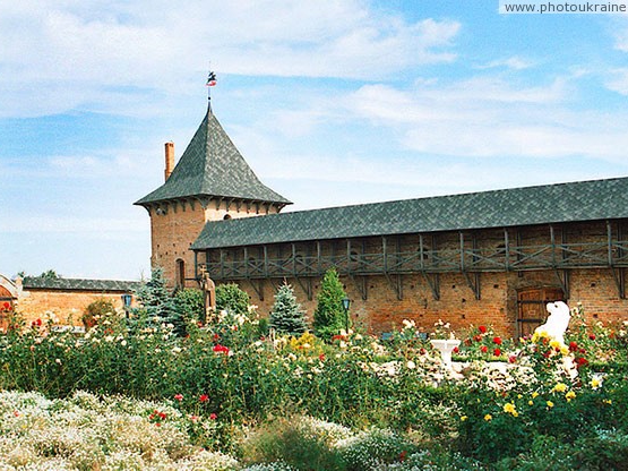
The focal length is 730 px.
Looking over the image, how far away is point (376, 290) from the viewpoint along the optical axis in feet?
69.6

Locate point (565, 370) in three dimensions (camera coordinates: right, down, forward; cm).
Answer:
(209, 112, 602)

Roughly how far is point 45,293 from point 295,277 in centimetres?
976

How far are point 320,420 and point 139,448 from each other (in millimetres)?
1759

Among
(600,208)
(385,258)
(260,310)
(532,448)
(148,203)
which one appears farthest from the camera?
(148,203)

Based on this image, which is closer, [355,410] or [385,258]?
[355,410]

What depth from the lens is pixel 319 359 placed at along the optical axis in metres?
7.98

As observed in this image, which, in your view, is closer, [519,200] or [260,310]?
[519,200]

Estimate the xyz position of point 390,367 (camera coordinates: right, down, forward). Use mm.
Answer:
(880, 1508, 8325)

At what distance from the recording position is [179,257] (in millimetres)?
28259

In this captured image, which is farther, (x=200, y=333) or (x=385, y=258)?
(x=385, y=258)

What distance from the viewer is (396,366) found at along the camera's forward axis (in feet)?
25.5

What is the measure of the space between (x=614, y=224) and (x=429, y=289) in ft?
17.2

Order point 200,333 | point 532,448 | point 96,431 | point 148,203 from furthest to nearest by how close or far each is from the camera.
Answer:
point 148,203 → point 200,333 → point 96,431 → point 532,448

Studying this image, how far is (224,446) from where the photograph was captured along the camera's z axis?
21.4ft

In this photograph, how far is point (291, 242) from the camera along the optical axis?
22933 millimetres

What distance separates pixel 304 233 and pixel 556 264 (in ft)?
26.8

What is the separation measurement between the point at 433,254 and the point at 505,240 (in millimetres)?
2075

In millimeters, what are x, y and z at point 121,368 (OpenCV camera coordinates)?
(-2163, 1495, 8225)

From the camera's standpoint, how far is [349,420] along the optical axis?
7.19 meters

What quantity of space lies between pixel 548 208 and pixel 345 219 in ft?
21.5

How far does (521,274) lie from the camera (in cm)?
1837

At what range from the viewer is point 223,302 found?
2141 cm
